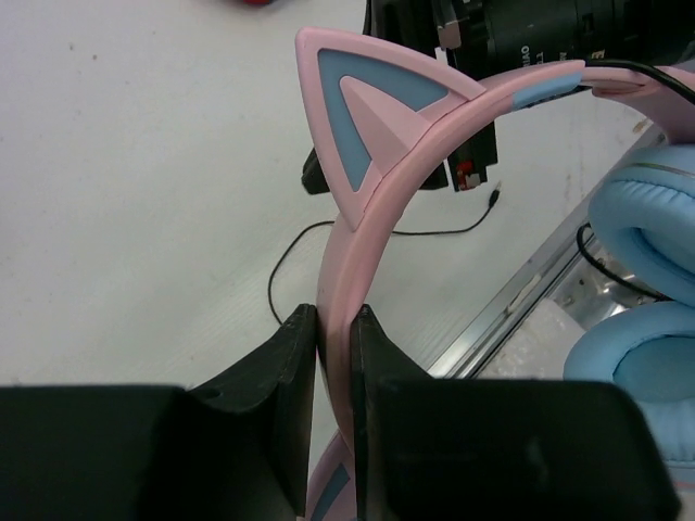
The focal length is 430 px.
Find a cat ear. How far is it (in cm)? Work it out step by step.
Pixel: (375, 92)
Edges: (295, 43), (410, 151)
Span in the image = sqrt((410 - 295)^2 + (151 - 43)^2) = 158 px
True span: about 3.8 cm
Depth = focal length * true span / span in the image = 430 * 3.8 / 158 = 10.3 cm
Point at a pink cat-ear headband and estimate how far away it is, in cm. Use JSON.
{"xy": [389, 111], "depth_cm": 10.7}
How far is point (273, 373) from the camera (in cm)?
8.5
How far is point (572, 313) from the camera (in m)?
0.446
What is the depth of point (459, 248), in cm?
46.0
